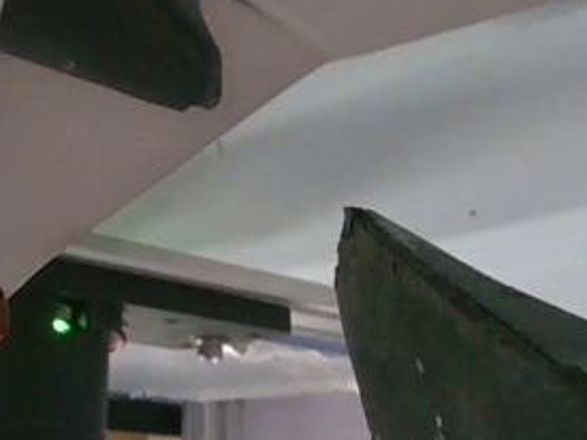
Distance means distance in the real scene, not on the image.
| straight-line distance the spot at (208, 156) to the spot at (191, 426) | 50.0 centimeters. |
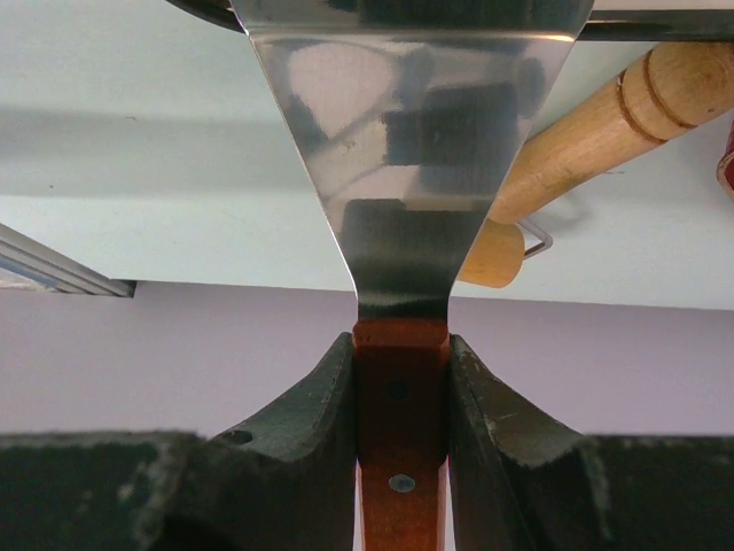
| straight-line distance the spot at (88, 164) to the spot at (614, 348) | 47.1 centimeters. |
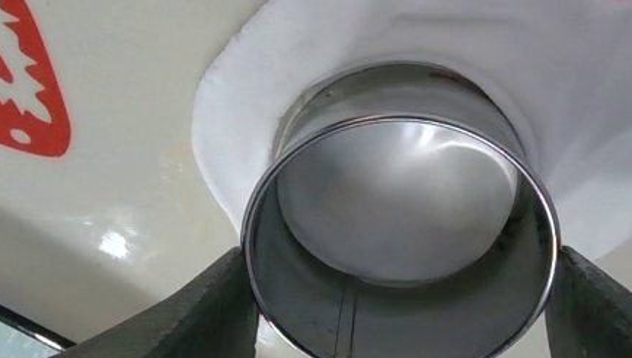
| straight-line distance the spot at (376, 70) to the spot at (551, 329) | 6.8 centimeters. |
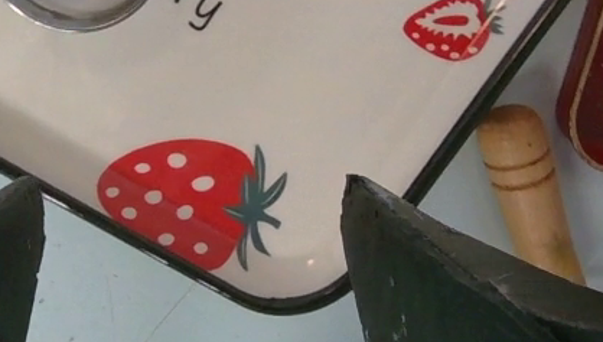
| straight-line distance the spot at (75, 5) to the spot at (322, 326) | 19.9 centimeters. |
